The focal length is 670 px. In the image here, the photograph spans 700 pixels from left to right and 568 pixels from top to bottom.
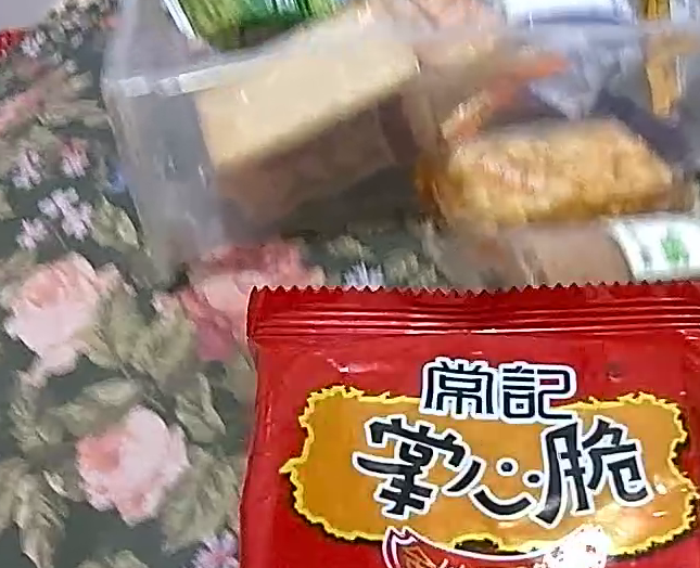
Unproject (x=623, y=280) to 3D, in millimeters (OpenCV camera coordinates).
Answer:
(68, -2, 157)

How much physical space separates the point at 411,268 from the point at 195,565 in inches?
4.45

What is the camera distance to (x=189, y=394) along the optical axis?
0.627 feet

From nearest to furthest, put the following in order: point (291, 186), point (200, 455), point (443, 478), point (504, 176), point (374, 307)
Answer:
point (443, 478) < point (374, 307) < point (200, 455) < point (504, 176) < point (291, 186)

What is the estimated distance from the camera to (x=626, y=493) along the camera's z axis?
9.0cm

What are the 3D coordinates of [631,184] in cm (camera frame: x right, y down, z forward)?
(8.7, -3.3, 19.5)

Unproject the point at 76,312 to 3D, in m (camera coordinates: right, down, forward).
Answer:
(-0.095, 0.007, 0.216)

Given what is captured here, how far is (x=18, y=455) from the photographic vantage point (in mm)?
179

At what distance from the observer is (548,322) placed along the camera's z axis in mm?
116

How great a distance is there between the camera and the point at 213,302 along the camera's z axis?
0.215 m

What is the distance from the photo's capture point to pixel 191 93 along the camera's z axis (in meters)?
0.179

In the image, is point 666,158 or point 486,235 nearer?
point 486,235

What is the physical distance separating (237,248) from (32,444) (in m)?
0.095

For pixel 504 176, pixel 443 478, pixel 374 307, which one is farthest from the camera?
pixel 504 176

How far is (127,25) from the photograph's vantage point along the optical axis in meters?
0.196

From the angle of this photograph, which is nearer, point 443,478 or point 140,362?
point 443,478

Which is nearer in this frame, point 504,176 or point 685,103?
point 504,176

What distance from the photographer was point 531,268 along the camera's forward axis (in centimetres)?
16.0

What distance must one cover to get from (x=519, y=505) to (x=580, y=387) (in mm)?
24

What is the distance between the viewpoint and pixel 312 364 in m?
0.114

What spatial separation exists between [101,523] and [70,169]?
6.42 inches

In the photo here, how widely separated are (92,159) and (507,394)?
0.228 m
